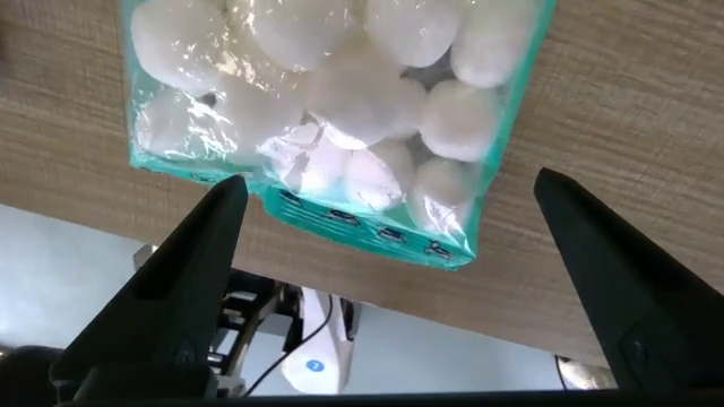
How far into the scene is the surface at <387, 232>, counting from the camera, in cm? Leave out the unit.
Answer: 14.3
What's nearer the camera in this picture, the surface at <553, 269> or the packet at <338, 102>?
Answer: packet at <338, 102>
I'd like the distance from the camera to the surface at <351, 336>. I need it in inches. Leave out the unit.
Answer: 39.3
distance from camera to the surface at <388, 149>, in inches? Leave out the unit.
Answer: 4.7
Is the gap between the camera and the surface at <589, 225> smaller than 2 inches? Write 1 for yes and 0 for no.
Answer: 0
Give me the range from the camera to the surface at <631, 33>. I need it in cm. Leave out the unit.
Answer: 12.2
